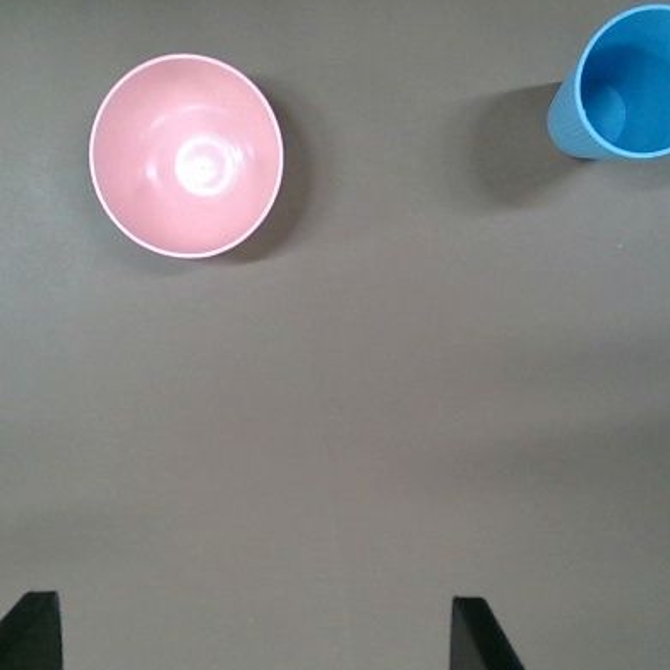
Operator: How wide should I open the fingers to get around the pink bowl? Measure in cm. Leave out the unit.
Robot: 13.4
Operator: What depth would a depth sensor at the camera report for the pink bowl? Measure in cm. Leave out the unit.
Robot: 49.1
